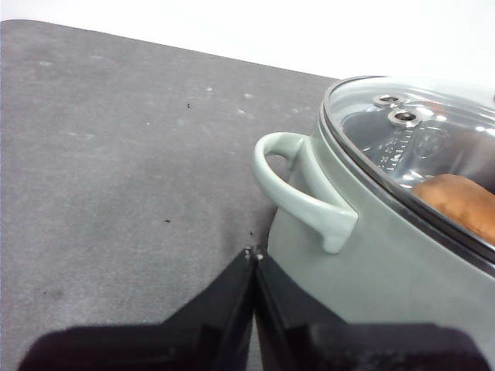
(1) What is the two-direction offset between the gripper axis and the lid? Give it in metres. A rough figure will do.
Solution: 0.12 to the right, 0.02 up
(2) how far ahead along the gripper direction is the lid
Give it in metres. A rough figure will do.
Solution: 0.15
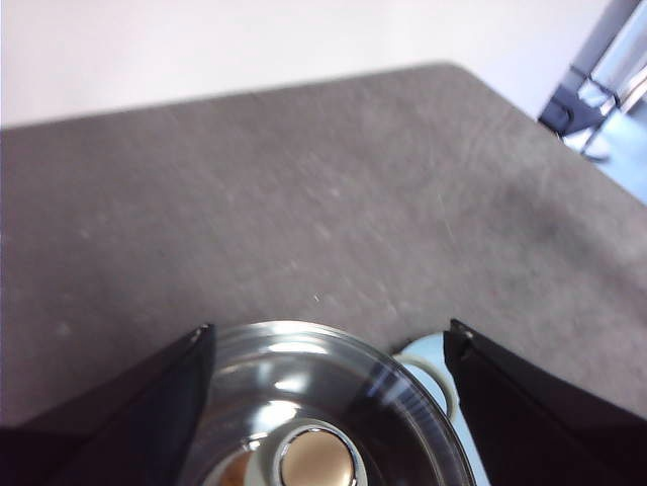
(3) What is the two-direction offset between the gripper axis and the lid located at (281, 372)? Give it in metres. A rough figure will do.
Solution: 0.04 to the left, 0.15 down
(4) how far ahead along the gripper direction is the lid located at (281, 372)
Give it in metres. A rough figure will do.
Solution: 0.19
